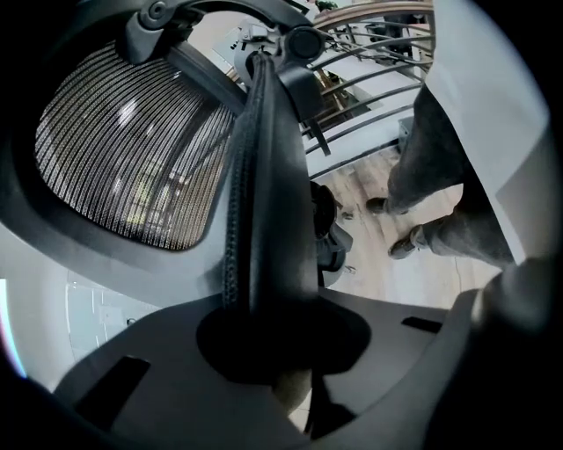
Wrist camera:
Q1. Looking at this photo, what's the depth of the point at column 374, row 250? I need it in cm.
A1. roughly 81.9cm

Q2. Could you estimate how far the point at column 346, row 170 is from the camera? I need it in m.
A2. roughly 1.039m

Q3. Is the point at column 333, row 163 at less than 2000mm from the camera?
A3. yes

